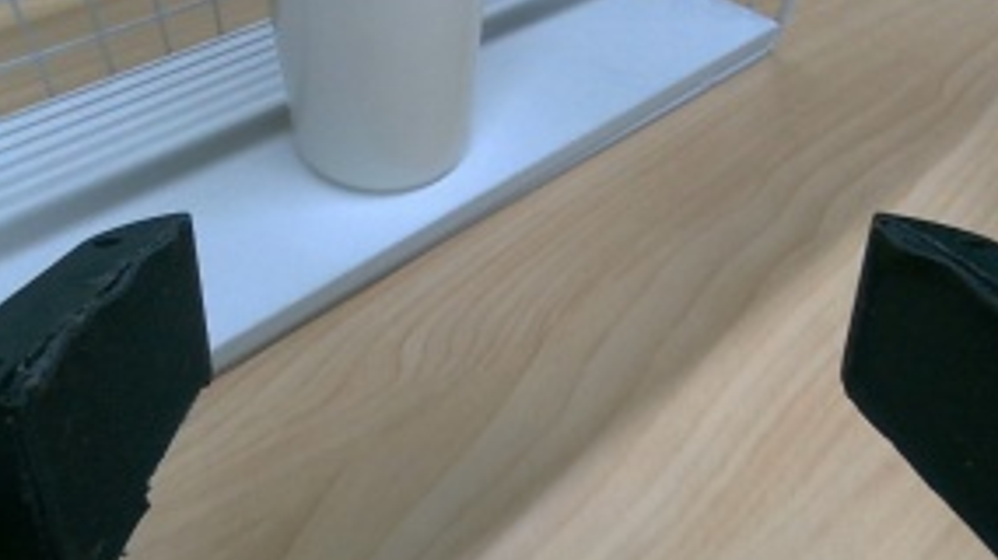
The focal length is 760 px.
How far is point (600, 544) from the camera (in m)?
0.205
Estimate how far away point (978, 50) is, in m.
0.399
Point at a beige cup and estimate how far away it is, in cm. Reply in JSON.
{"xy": [376, 8], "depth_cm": 21.1}
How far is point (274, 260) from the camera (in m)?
0.248
